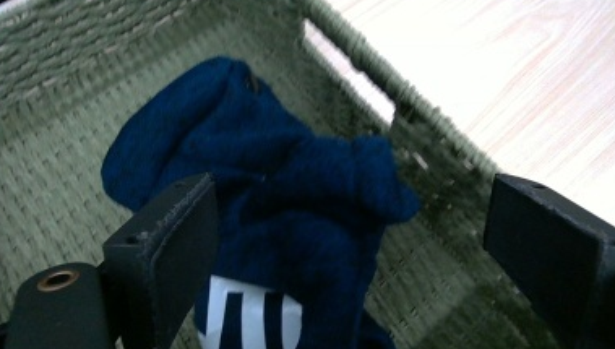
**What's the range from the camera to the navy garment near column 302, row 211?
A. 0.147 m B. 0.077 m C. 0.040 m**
A

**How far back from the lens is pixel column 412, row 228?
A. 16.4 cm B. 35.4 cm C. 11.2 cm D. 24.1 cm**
D

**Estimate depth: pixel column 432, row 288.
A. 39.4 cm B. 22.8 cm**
B

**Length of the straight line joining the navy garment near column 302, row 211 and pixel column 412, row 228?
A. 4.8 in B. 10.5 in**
A

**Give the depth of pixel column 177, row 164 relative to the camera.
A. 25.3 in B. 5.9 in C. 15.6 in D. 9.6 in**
B

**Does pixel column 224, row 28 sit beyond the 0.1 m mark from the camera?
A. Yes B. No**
A

